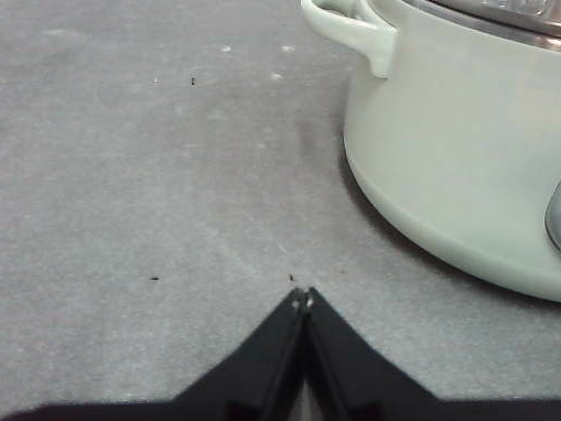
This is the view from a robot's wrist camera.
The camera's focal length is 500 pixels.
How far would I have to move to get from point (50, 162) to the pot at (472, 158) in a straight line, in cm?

about 28.3 centimetres

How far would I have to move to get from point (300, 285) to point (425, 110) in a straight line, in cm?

about 11.2 centimetres

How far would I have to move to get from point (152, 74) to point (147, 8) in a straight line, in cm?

about 20.0 centimetres

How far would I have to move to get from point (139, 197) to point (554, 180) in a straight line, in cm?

about 24.0 centimetres

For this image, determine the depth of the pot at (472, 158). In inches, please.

about 8.5 inches

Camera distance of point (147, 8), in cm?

about 62.8 centimetres

